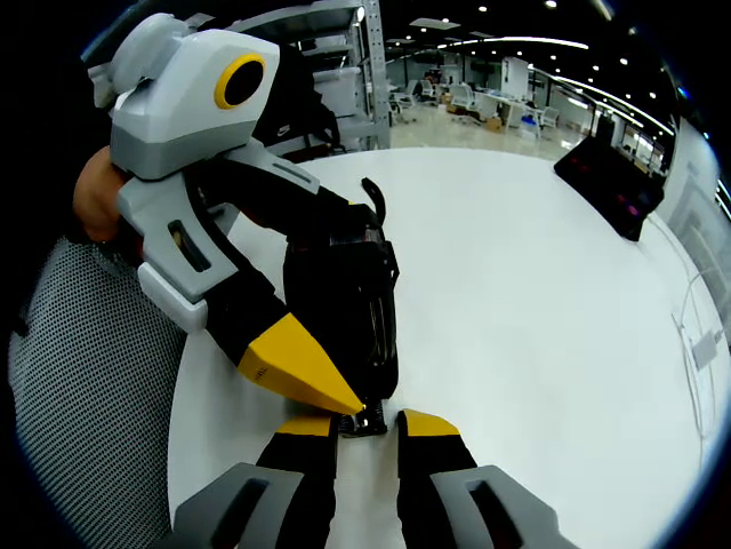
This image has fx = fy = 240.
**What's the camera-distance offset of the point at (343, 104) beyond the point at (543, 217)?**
65.4 centimetres

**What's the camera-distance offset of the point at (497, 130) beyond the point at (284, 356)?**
252.5 centimetres

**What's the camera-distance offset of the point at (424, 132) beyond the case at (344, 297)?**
231.2 centimetres

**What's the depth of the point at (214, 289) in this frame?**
7.0 centimetres

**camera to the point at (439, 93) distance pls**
310.0 centimetres

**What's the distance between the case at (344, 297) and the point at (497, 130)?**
393.4 centimetres

